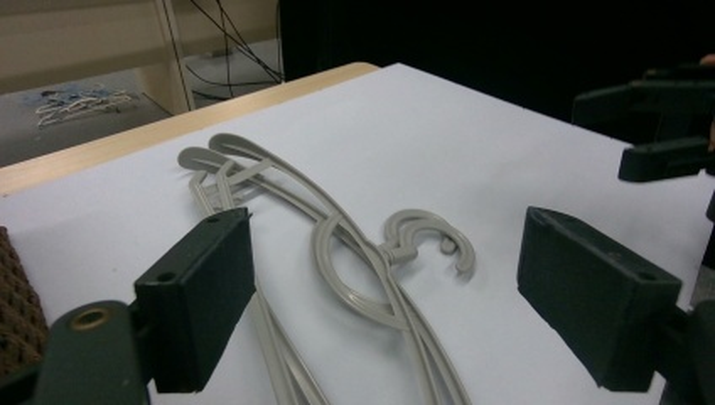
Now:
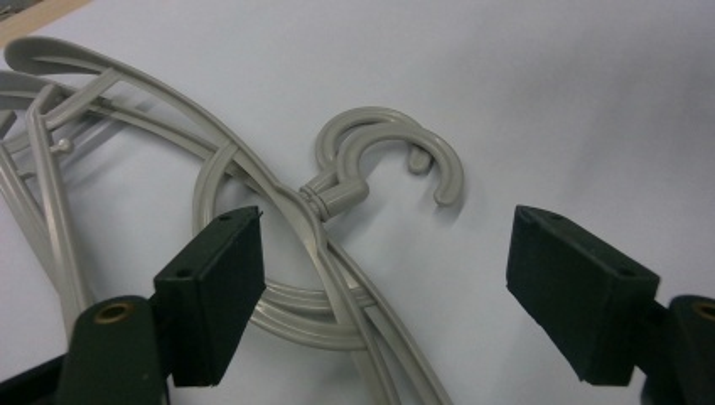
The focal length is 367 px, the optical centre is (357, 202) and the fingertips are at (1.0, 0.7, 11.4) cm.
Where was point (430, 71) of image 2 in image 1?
[460, 195]
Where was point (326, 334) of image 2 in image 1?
[387, 319]
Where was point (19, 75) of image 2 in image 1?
[214, 152]
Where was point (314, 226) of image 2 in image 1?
[386, 265]
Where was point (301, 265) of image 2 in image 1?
[374, 286]
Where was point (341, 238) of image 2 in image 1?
[398, 279]
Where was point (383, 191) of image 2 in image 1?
[424, 259]
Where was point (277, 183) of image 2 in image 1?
[366, 239]
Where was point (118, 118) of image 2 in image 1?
[264, 186]
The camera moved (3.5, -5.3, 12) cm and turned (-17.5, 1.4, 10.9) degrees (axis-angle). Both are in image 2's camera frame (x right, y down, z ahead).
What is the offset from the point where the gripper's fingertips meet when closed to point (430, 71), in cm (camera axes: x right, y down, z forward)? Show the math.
Match in image 1: (460, 195)
Lens distortion: small, but there's too little parallax to triangulate reliably
Depth by eye: about 25.0 cm
Right of the camera = (x - centre x) * depth / focal length = (430 - 357) * 25.0 / 367 = 5.0 cm
Down from the camera = (y - centre y) * depth / focal length = (71 - 202) * 25.0 / 367 = -8.9 cm
From the fingertips = (right, down, depth) - fingertips = (5.0, -8.9, 25.0) - (1.0, 0.7, 11.4) = (4.0, -9.6, 13.6) cm
Between the fingers? no
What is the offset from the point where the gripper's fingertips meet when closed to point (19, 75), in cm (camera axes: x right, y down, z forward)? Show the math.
Match in image 1: (214, 152)
Lens distortion: small
With the camera's turn undone = (214, 152) rotated by (17.5, -1.4, -10.9) degrees = (172, 61)
Parallax in x = 172 - 19 = 153 px
Pixels from centre = 172 - 357 = -185 px
Depth = (focal length * move right - pixels from centre * move ahead) / parallax = (367 * 3.5 - (-185) * 12) / 153 = (1284.5 - (-2220)) / 153 = 3504.5 / 153 = 22.9 cm
Right of the camera: about -21.3 cm
Down from the camera: about -8.0 cm
From the fingertips = (right, down, depth) - fingertips = (-21.3, -8.0, 22.9) - (1.0, 0.7, 11.4) = (-22.3, -8.7, 11.5) cm
Between the fingers? no
